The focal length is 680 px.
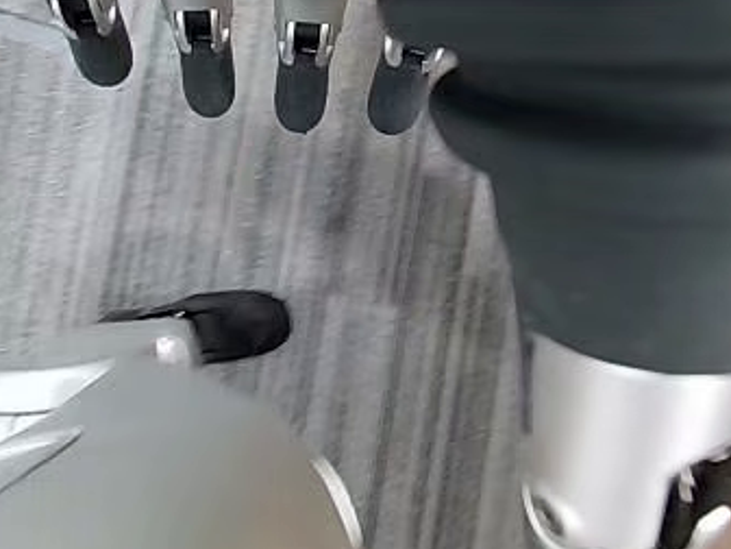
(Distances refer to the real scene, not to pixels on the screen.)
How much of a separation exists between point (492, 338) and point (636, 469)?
2.104 feet

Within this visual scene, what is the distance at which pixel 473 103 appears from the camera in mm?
66

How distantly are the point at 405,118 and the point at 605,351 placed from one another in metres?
0.11

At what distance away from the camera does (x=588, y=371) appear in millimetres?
73

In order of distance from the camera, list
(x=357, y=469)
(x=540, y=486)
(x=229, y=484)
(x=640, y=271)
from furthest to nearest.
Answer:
(x=357, y=469), (x=229, y=484), (x=540, y=486), (x=640, y=271)

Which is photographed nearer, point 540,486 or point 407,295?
point 540,486

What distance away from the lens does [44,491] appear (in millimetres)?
127

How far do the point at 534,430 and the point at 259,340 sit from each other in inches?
21.07

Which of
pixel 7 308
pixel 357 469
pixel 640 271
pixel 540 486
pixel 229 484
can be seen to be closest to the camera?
pixel 640 271

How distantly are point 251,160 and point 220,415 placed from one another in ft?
1.55

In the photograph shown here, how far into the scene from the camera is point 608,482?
0.08 meters

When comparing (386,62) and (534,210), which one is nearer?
(534,210)

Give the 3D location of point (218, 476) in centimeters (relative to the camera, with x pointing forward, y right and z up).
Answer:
(14.2, -3.1, -4.3)

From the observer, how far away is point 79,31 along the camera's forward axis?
0.15 m

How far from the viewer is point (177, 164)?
601 mm

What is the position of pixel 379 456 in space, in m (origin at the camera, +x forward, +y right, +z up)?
(0.666, 0.012, -0.175)

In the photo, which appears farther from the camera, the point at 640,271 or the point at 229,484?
the point at 229,484

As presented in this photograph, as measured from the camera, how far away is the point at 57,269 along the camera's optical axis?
1.864ft

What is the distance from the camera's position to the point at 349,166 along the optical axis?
25.78 inches

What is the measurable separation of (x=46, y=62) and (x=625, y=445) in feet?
2.02

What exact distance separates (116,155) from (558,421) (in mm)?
574

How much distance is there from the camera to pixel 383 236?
2.189 feet

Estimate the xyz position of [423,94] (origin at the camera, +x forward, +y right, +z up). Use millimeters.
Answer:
(164, 13, 42)
